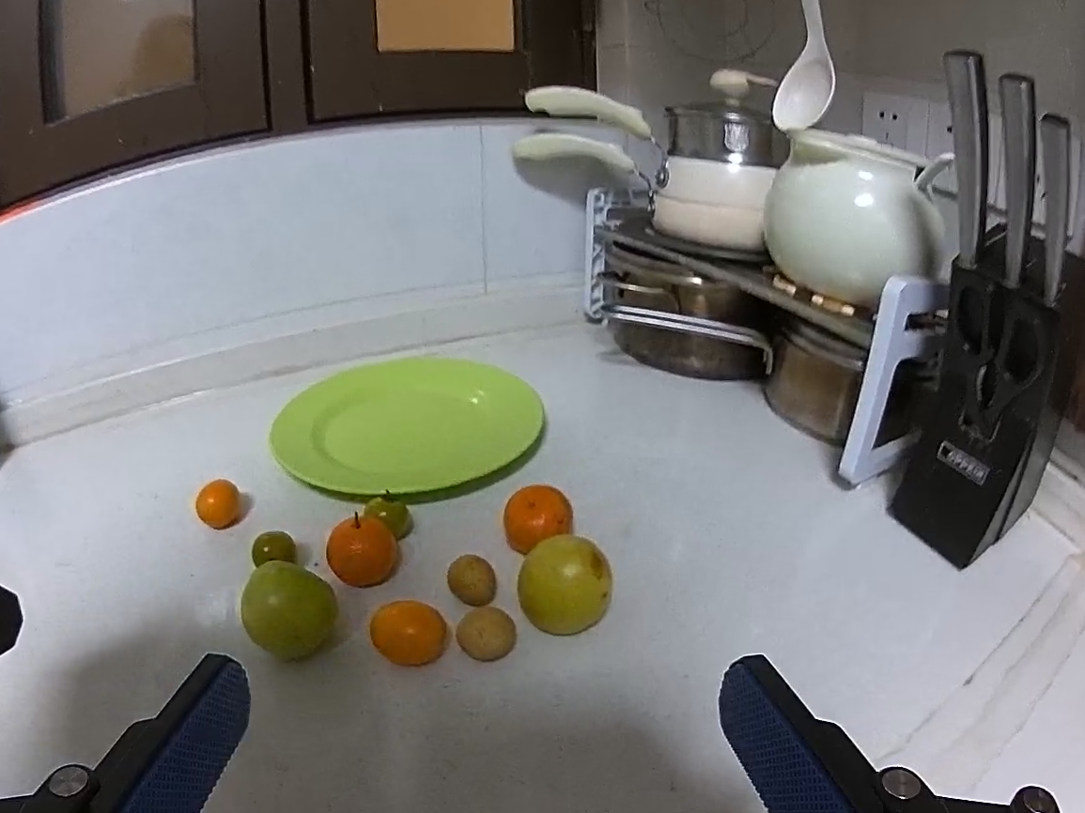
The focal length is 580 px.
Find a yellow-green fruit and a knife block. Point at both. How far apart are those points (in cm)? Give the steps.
Yellow-green fruit: at (567, 575), depth ≈ 27.4 cm
Knife block: at (974, 469), depth ≈ 28.5 cm
Difference in the image plane ≈ 29.4 cm
Depth difference = 28.5 − 27.4 = 1.1 cm
Straight-line distance = √(difference in the image plane² + depth difference²) = √(29.4² + 1.1²) = 29.4 cm
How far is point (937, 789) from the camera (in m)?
0.19
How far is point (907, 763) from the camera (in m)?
0.20
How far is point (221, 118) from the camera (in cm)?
48.5
